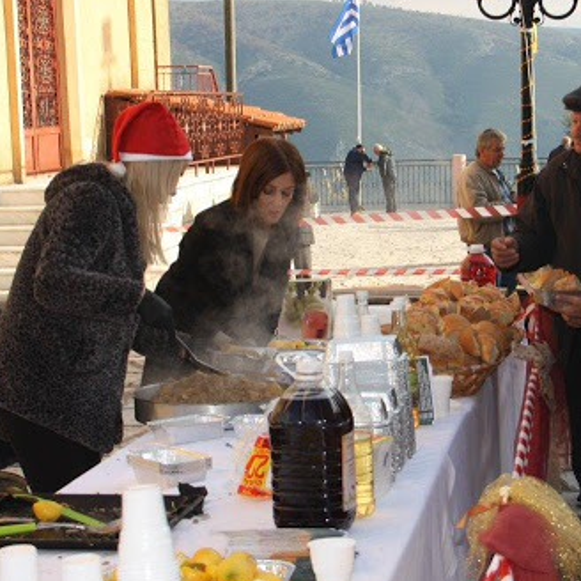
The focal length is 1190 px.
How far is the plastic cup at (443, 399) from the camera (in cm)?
403.1
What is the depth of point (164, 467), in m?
3.164
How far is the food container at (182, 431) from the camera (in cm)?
360.9
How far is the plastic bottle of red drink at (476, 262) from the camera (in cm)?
694.1
